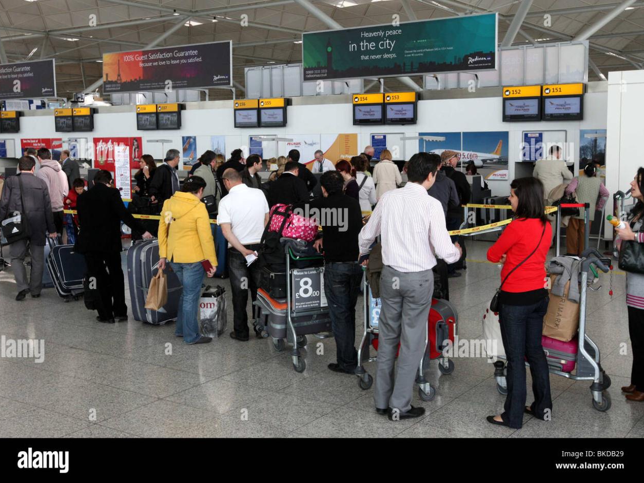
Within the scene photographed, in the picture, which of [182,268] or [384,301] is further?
[182,268]

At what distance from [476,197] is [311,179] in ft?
12.7

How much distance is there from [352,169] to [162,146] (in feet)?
27.8

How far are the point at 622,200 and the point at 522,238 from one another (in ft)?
22.0

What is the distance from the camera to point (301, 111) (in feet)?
49.4

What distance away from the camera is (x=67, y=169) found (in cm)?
1347

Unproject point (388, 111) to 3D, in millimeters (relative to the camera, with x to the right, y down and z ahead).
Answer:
(1386, -2707, 13948)

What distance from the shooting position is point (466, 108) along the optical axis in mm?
13130

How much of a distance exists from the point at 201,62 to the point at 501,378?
13.5m

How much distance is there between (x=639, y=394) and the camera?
4614mm

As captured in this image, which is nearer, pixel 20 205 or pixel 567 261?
pixel 567 261

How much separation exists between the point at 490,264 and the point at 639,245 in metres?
5.89

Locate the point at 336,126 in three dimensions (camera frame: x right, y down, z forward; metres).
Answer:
(0.32, -2.51, 14.65)

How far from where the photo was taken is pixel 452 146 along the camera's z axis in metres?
13.3

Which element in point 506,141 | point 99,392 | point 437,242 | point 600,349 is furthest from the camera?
point 506,141

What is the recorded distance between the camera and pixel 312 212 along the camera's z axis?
512 centimetres

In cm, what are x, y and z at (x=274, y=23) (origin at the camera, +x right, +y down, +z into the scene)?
(-183, -846, 2609)

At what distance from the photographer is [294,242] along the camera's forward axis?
5.31 m

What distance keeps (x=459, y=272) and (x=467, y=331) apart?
10.2ft

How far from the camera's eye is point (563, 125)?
1229 cm

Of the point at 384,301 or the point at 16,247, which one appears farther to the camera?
the point at 16,247

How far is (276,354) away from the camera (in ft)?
19.3

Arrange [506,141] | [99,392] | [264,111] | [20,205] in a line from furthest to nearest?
[264,111], [506,141], [20,205], [99,392]
